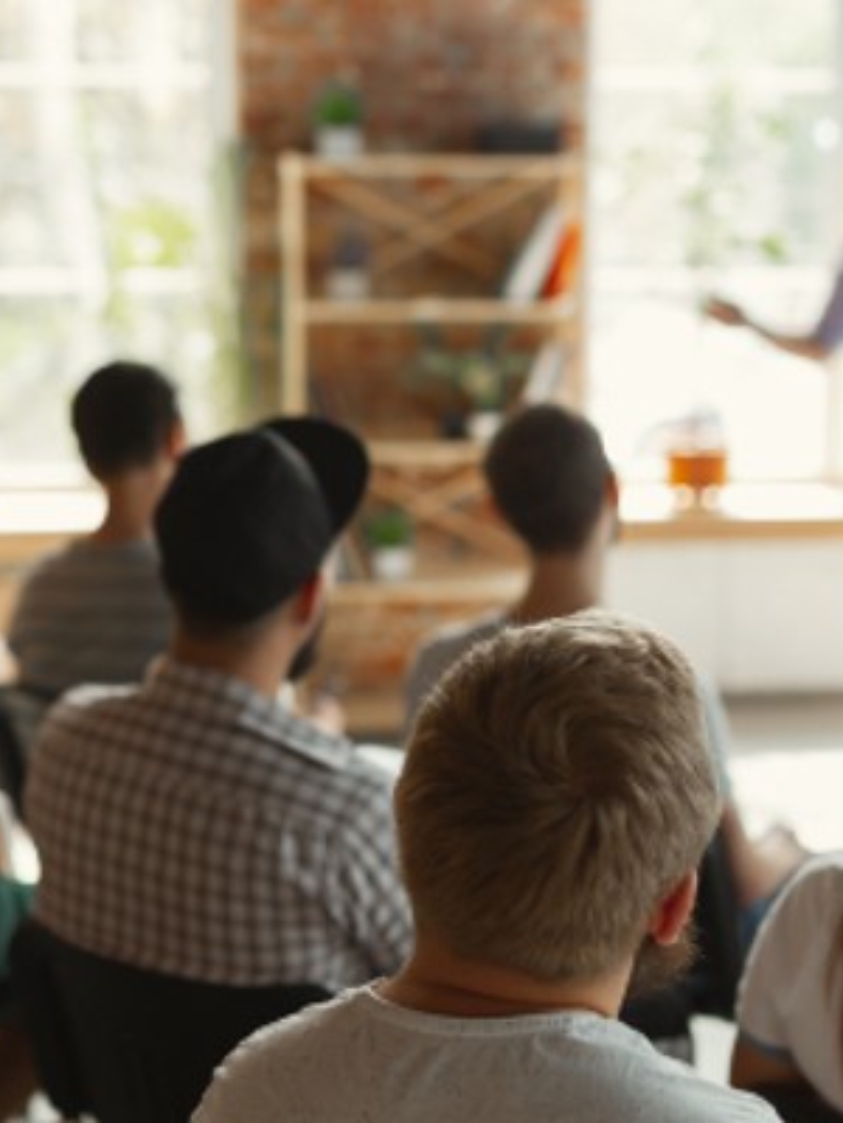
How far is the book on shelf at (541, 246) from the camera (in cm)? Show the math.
Opposite edges: (565, 205), (508, 302)
Real span ~ 33.9 cm
Span in pixels = sqrt((565 - 508)**2 + (302 - 205)**2) = 113 px
Focal length ~ 2250 px
Depth = focal length * real span / span in pixels = 2250 * 33.9 / 113 = 675.0 cm
